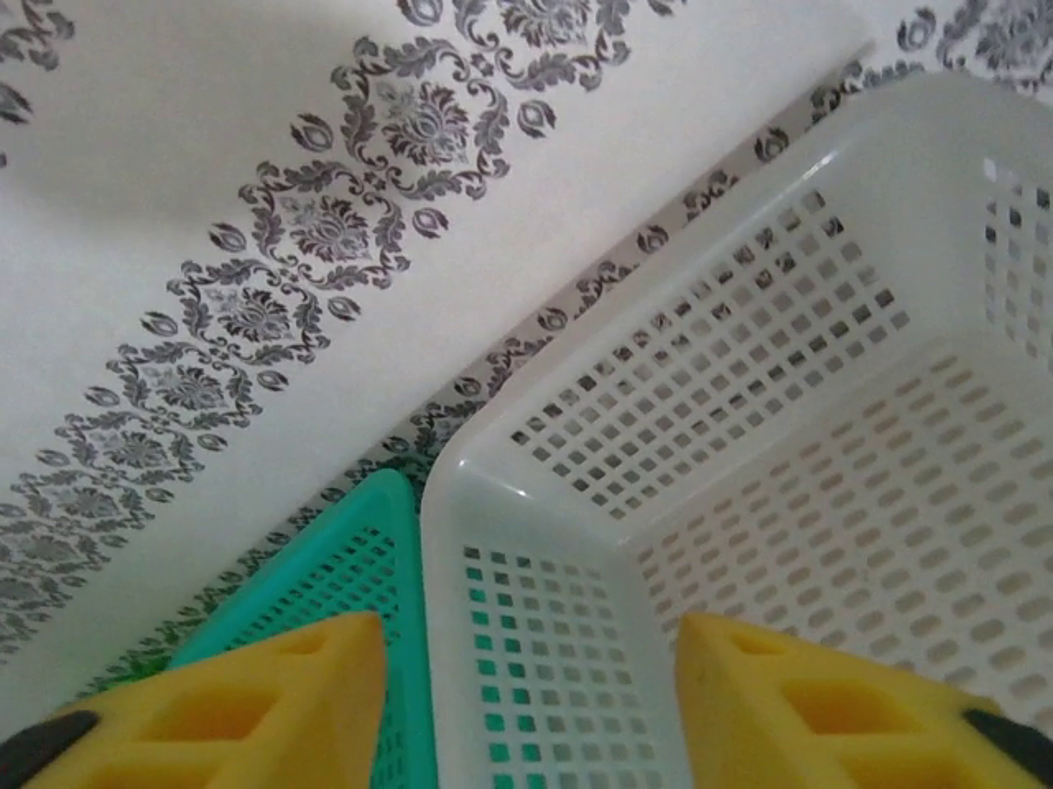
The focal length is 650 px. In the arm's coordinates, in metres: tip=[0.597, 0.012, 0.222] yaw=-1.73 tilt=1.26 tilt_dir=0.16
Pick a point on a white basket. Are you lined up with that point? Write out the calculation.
White basket: at (792, 436)
Where the gripper would land if lowered vertically: below the picture
Gap right in the picture ≈ -0.014 m
Gap up in the picture ≈ 0.143 m
Picture right, in the arm's axes = (cos(yaw), sin(yaw)) = (cos(-1.73), sin(-1.73)) = (-0.159, -0.987)
Picture up, in the arm's axes = (-sin(yaw), cos(yaw)) = (0.987, -0.159)
Move = gap right × picture right + gap up × picture up = -0.014 × (-0.159, -0.987) + 0.143 × (0.987, -0.159) = (0.143, -0.009) m
Target = tip + move = (0.597, 0.012) + (0.143, -0.009) = (0.740, 0.003) m
Length of the move = √(0.143² + (-0.009)²) = 0.143 m
Lined up (within 0.02 m)? 0.143 ≥ 0.02, so no
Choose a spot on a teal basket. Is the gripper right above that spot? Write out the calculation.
Teal basket: at (352, 559)
Where the gripper would land if lowered vertically: below the picture
Gap right in the picture ≈ -0.247 m
Gap up in the picture ≈ 0.132 m
Picture right, in the arm's axes = (cos(yaw), sin(yaw)) = (cos(-1.73), sin(-1.73)) = (-0.159, -0.987)
Picture up, in the arm's axes = (-sin(yaw), cos(yaw)) = (0.987, -0.159)
Move = gap right × picture right + gap up × picture up = -0.247 × (-0.159, -0.987) + 0.132 × (0.987, -0.159) = (0.170, 0.223) m
Target = tip + move = (0.597, 0.012) + (0.170, 0.223) = (0.767, 0.235) m
Length of the move = √(0.170² + 0.223²) = 0.280 m
Lined up (within 0.02 m)? 0.280 ≥ 0.02, so no
